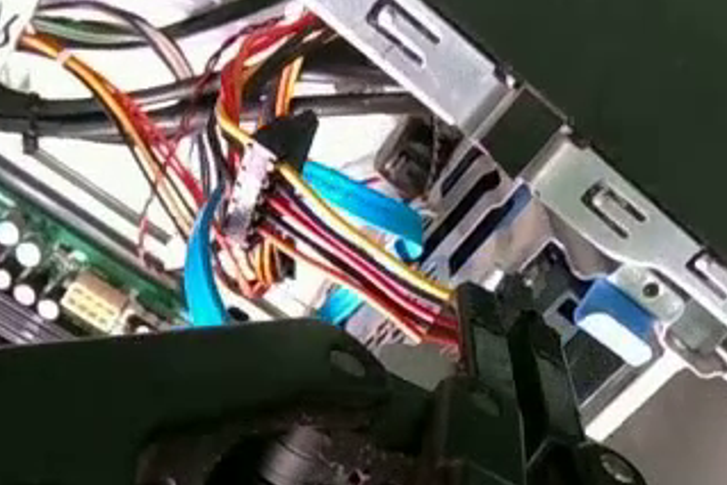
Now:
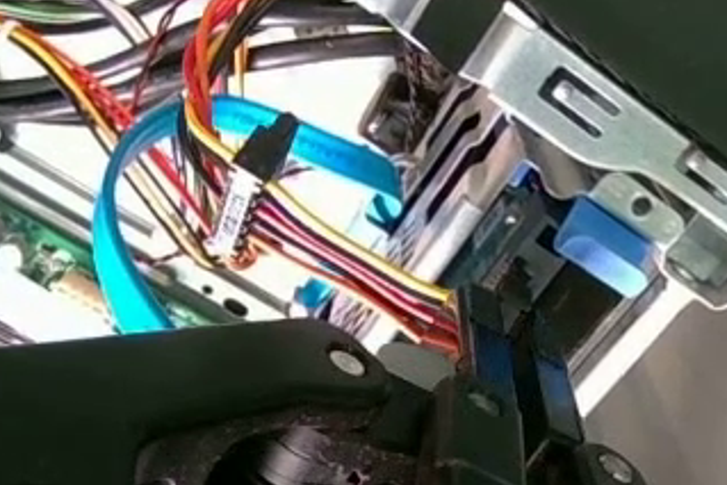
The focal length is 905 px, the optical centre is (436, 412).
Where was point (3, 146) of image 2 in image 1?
[29, 149]
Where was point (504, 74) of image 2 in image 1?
[553, 181]
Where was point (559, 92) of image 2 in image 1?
[597, 199]
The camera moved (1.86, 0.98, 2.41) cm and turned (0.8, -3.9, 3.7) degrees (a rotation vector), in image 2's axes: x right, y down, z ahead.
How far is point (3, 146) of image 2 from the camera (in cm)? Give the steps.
In image 1: (29, 149)
Lens distortion: small
With the camera's turn undone = (29, 149) rotated by (-0.8, 3.9, -3.7) degrees = (87, 194)
Parallax in x = 87 - 3 = 84 px
Pixels from centre = 87 - 436 = -349 px
Depth = (focal length * move right - pixels from centre * move ahead) / parallax = (905 * 1.86 - (-349) * 2.41) / 84 = (1683.3 - (-841.09)) / 84 = 2524.39 / 84 = 30.1 cm
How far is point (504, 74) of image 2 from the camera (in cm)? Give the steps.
In image 1: (553, 181)
Lens distortion: small
With the camera's turn undone = (553, 181) rotated by (-0.8, 3.9, -3.7) degrees = (601, 183)
Parallax in y = 183 - 74 = 109 px
Pixels from centre = 183 - 412 = -229 px
Depth = (focal length * move down - pixels from centre * move ahead) / parallax = (905 * 0.98 - (-229) * 2.41) / 109 = (886.9 - (-551.89)) / 109 = 1438.79 / 109 = 13.2 cm
